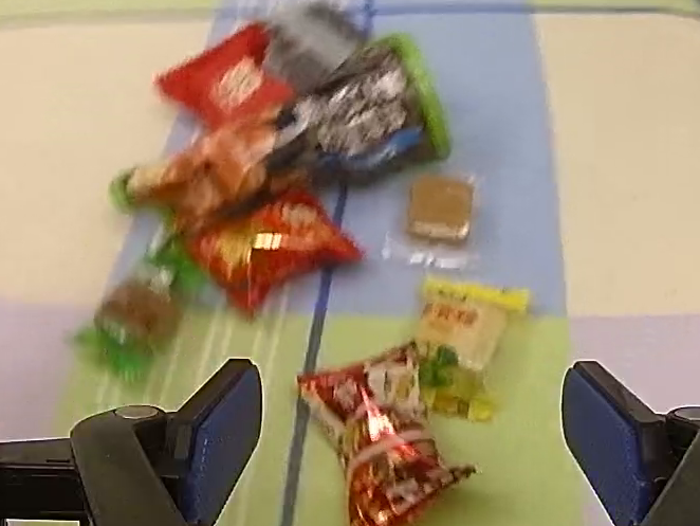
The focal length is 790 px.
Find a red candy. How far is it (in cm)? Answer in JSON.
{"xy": [256, 250], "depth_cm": 24.1}
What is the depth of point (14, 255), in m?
0.26
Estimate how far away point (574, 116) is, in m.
0.31
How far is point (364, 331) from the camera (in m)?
0.24
